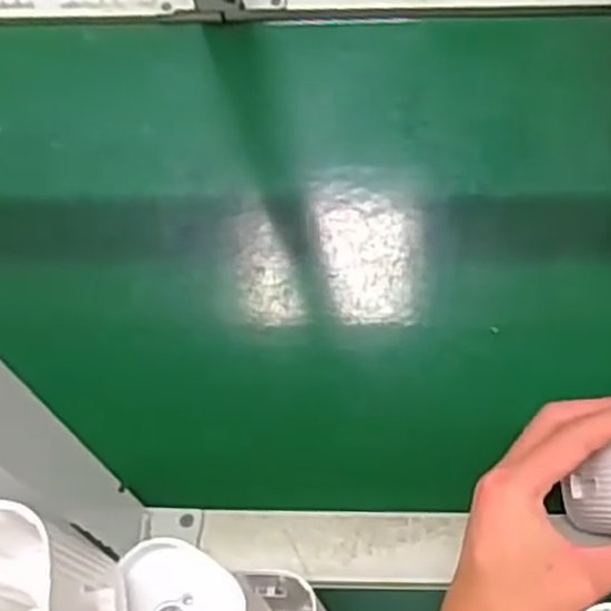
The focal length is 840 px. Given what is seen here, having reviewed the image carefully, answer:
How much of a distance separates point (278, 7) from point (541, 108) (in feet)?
0.735

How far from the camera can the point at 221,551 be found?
1.464 ft

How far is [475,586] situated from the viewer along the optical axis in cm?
35.2

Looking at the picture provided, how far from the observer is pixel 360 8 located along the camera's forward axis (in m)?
0.695

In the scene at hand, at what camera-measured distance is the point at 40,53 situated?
704 mm

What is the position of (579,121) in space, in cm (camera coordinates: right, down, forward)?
(19.3, -12.7, 59.2)

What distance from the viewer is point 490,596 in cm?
34.7

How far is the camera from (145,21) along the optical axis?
718 millimetres

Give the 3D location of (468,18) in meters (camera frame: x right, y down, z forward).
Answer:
(0.128, -0.214, 0.671)

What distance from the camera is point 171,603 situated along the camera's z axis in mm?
321

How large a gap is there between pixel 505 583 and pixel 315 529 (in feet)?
0.421

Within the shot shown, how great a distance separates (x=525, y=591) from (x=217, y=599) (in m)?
0.132

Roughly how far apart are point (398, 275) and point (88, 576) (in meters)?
0.309

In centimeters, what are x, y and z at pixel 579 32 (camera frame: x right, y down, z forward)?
(20.5, -19.9, 63.6)

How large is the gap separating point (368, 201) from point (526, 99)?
0.144 m

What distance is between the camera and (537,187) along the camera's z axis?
0.565m

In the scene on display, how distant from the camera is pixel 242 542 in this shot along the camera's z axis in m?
0.450
